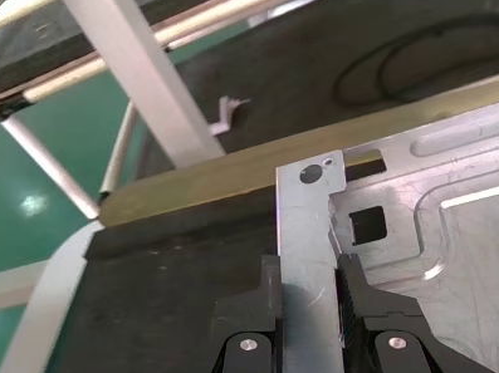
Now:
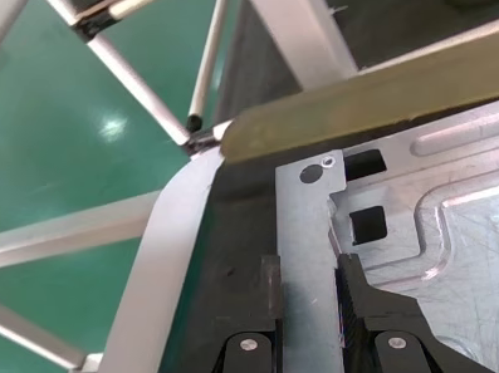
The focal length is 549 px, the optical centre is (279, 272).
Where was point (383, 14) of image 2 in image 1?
[282, 108]
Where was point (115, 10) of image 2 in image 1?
[29, 94]
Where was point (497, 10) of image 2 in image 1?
[376, 109]
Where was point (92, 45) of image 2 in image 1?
[6, 125]
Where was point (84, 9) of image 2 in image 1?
out of view
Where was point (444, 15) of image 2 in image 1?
[333, 111]
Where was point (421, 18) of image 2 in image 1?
[314, 112]
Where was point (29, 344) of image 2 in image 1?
out of view
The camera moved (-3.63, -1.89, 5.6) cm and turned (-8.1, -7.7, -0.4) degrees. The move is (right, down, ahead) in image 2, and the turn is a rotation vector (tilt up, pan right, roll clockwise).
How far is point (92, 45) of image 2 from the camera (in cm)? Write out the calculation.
Match in image 1: (6, 125)
Lens distortion: small
Without the rotation = (6, 125) rotated by (8.1, 7.7, 0.4) degrees = (84, 47)
Disparity in x = 84 − 92 = -8 px, too small to triangulate
Depth ≈ 82.9 cm
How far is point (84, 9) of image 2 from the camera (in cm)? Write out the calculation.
Match in image 1: out of view, so can't triangulate
Depth ≈ 77.3 cm
